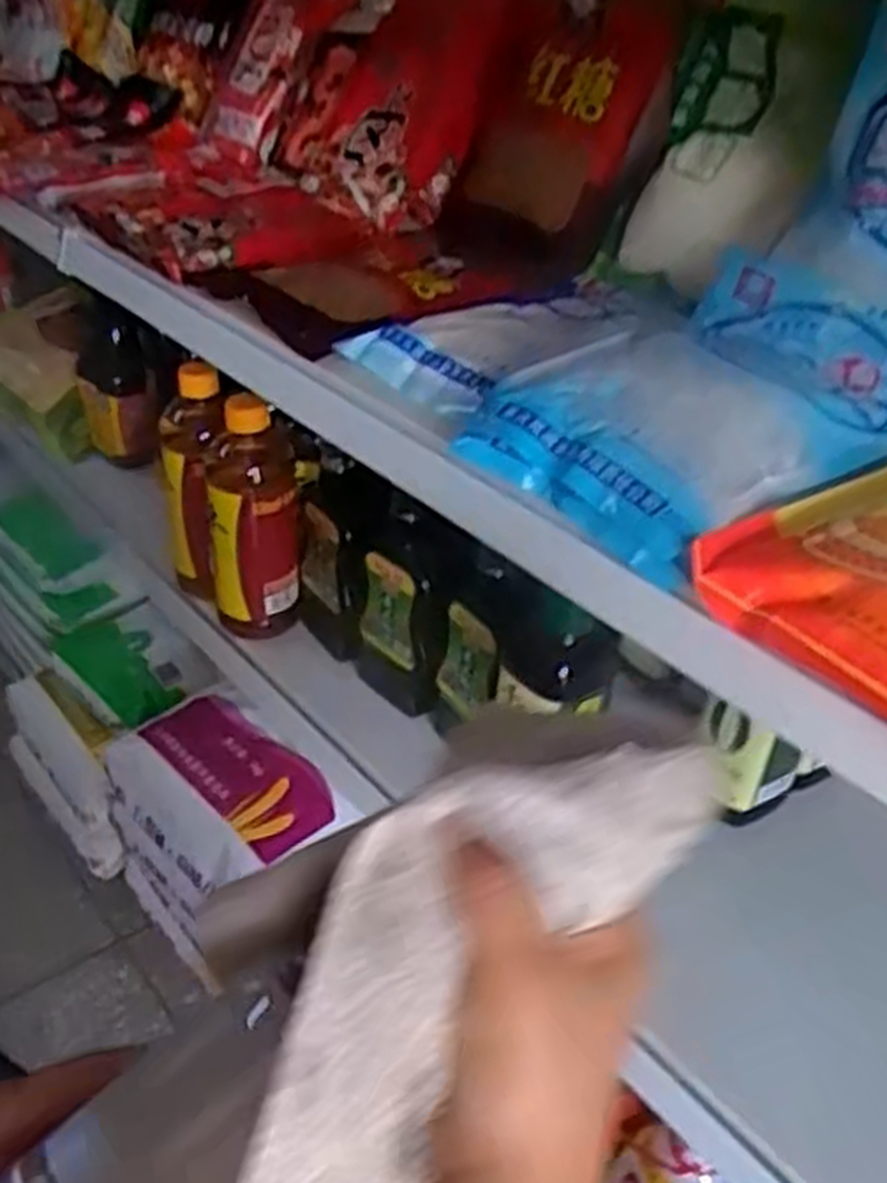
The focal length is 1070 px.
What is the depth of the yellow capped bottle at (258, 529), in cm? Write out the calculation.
Edges: (245, 391), (263, 637)
Actual size ~ 20.7 cm
Apparent size = sqrt((263 - 245)**2 + (637 - 391)**2) = 247 px
Depth = focal length * actual size / apparent size = 1070 * 20.7 / 247 = 89.7 cm
